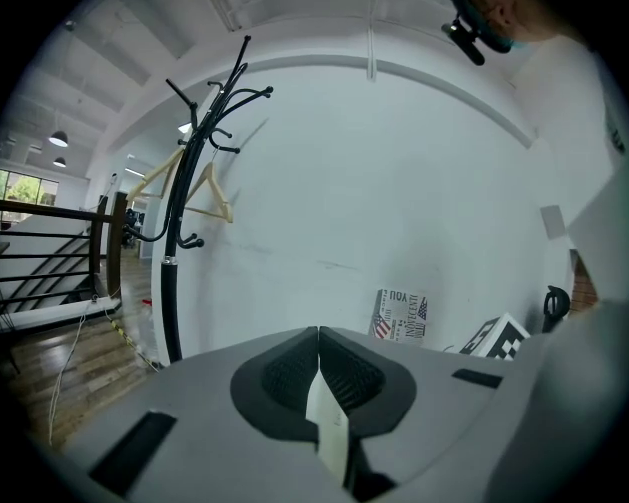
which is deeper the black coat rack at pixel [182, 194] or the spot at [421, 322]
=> The spot at [421, 322].
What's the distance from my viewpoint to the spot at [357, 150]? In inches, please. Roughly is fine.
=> ~20 in.
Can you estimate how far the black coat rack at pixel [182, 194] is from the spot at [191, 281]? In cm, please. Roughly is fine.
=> ~42 cm.
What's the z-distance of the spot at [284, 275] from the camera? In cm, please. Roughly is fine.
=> ~52 cm.
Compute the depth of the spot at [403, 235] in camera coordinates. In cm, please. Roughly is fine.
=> ~48 cm.
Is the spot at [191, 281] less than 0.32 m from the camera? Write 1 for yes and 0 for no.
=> 0
